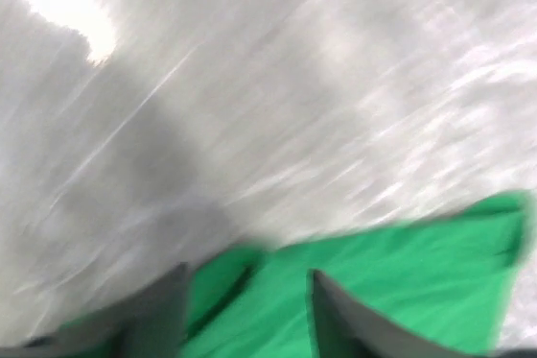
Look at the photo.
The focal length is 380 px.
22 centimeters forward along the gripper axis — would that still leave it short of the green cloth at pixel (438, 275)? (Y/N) N
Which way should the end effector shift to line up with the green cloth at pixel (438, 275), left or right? right
